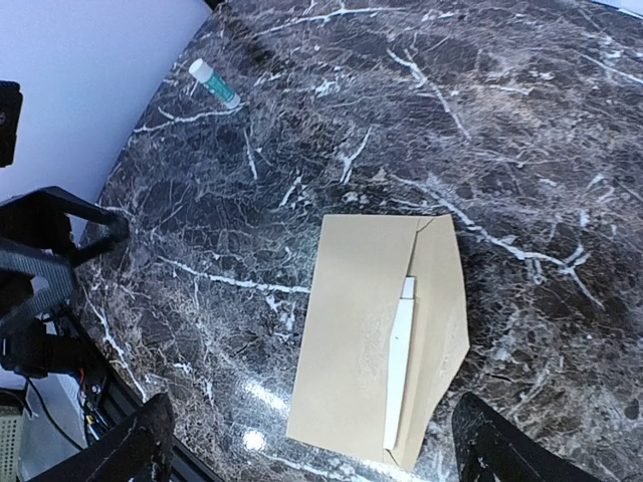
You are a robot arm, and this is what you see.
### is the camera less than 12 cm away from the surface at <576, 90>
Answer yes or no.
no

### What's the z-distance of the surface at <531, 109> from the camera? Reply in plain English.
Close to 27.8 cm.

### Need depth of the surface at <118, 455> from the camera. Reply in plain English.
Roughly 6.1 cm.

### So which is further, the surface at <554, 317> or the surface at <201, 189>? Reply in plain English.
Farther: the surface at <201, 189>

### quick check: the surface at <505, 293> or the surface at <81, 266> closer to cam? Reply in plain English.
The surface at <505, 293> is closer.

